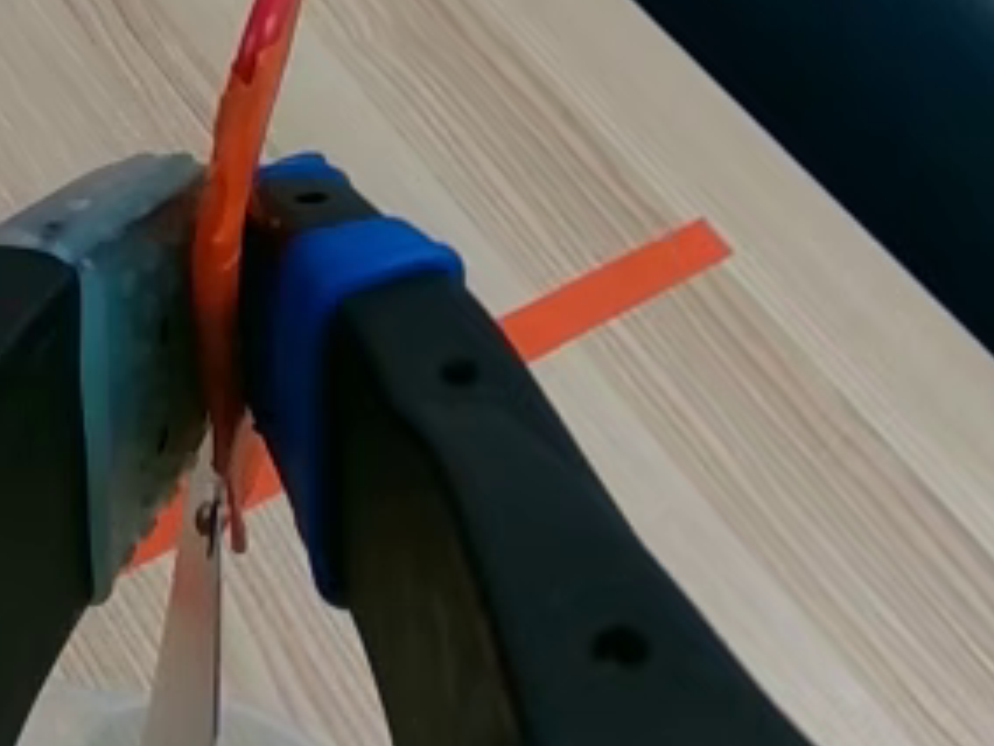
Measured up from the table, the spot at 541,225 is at 0.000m.
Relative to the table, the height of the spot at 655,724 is 0.328m.
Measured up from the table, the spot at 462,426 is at 0.315m.
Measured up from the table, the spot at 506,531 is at 0.320m.
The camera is 0.385m above the table.
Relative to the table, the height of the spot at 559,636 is 0.324m.
